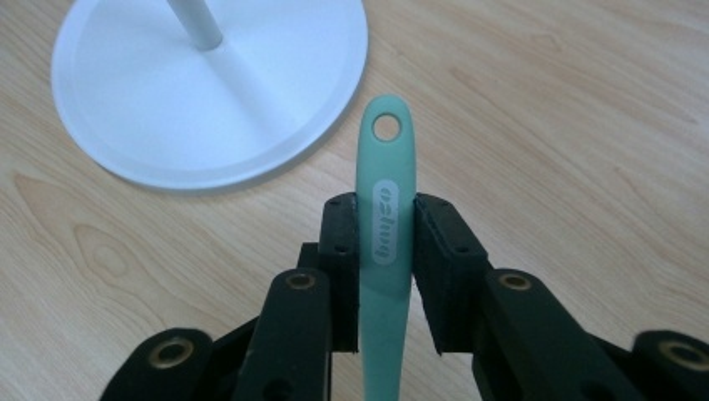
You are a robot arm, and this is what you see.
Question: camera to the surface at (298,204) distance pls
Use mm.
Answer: The surface at (298,204) is at a depth of 215 mm.

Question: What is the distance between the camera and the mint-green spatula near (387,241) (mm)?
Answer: The mint-green spatula near (387,241) is at a depth of 102 mm.

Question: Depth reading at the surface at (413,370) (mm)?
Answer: From the lens, the surface at (413,370) is about 186 mm away.

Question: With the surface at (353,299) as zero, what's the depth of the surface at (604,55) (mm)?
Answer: Compared with the surface at (353,299), the surface at (604,55) is farther from the lens by 161 mm.

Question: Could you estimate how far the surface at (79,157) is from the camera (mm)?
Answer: The distance from the camera to the surface at (79,157) comes out to 227 mm.

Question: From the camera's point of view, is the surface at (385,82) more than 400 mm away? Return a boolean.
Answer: False

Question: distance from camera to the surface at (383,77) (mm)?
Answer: The depth of the surface at (383,77) is 239 mm.

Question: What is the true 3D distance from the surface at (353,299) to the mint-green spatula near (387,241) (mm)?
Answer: Straight-line distance, the surface at (353,299) to the mint-green spatula near (387,241): 27 mm.

